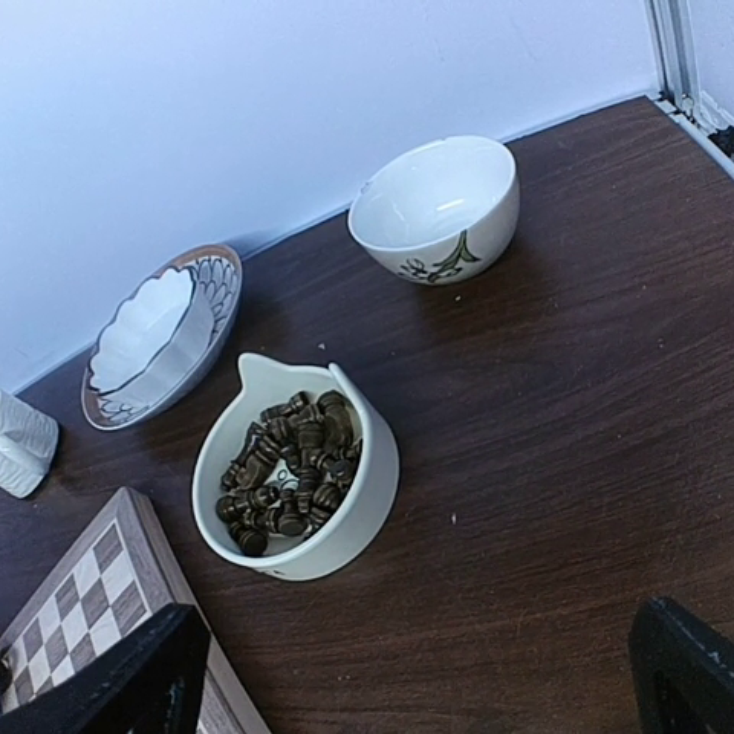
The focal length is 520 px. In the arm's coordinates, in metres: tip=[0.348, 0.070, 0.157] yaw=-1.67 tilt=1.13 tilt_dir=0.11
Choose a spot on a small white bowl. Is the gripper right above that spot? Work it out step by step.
Small white bowl: pixel (436, 214)
Where the gripper would land: (555, 673)
Error right in the picture ≈ -0.031 m
Error up in the picture ≈ 0.301 m
Picture right, in the arm's axes = (cos(yaw), sin(yaw)) = (cos(-1.67), sin(-1.67)) = (-0.099, -0.995)
Picture up, in the arm's axes = (-sin(yaw), cos(yaw)) = (0.995, -0.099)
Move = error right * picture right + error up * picture up = -0.031 * (-0.099, -0.995) + 0.301 * (0.995, -0.099) = (0.303, 0.001) m
Target = tip + move = (0.348, 0.070) + (0.303, 0.001) = (0.651, 0.071) m
Distance to move = sqrt(0.303^2 + 0.001^2) = 0.303 m
Lined up (within 0.02 m)? 0.303 >= 0.02, so no
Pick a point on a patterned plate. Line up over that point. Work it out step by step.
Patterned plate: pixel (214, 263)
Where the gripper would land: (555, 673)
Error right in the picture ≈ -0.242 m
Error up in the picture ≈ 0.337 m
Picture right, in the arm's axes = (cos(yaw), sin(yaw)) = (cos(-1.67), sin(-1.67)) = (-0.099, -0.995)
Picture up, in the arm's axes = (-sin(yaw), cos(yaw)) = (0.995, -0.099)
Move = error right * picture right + error up * picture up = -0.242 * (-0.099, -0.995) + 0.337 * (0.995, -0.099) = (0.359, 0.207) m
Target = tip + move = (0.348, 0.070) + (0.359, 0.207) = (0.707, 0.277) m
Distance to move = sqrt(0.359^2 + 0.207^2) = 0.414 m
Already lined up (within 0.02 m)? 0.414 >= 0.02, so no
